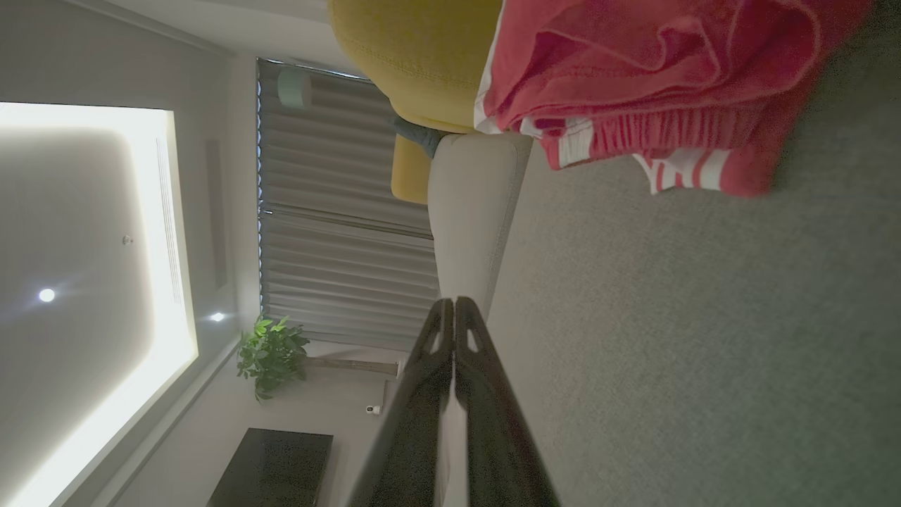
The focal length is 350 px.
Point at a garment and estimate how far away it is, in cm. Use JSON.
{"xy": [655, 78], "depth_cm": 11.4}
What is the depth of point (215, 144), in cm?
328.6
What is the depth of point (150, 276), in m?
2.695
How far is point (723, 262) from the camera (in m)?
0.140
